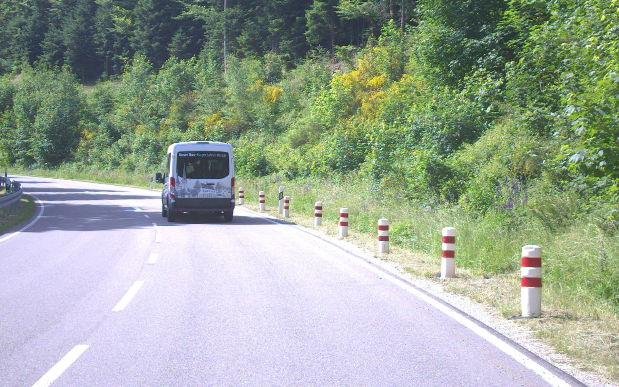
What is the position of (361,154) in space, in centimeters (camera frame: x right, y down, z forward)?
(234, -149, 4752)

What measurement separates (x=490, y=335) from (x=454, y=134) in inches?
950

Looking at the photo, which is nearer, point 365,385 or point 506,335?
point 365,385

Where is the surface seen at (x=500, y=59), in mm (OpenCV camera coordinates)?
(6663, -4465, 38186)

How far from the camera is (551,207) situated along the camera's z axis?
65.0 ft

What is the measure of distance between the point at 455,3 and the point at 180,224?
15223mm

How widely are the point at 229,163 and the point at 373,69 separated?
4055 cm

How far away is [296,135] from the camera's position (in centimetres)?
7527

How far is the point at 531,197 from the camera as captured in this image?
21348 mm

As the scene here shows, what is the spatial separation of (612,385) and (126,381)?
358 cm

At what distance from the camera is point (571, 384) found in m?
8.08

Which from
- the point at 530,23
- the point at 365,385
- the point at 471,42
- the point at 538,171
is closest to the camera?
the point at 365,385

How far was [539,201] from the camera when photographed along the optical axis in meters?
22.6

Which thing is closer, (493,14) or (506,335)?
(506,335)

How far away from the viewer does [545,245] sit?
19.1 metres

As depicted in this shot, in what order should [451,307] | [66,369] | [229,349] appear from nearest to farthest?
[66,369] < [229,349] < [451,307]

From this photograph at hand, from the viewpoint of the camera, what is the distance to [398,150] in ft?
129

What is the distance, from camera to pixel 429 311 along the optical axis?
12356 mm

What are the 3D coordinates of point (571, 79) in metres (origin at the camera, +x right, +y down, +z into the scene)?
(6.16, -2.54, 25.77)

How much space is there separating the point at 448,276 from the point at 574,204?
15.5 feet

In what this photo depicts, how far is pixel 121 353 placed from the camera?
9458mm

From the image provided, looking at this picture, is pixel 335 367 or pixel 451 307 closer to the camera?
pixel 335 367

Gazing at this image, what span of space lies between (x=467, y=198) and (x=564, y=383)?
21.4 m
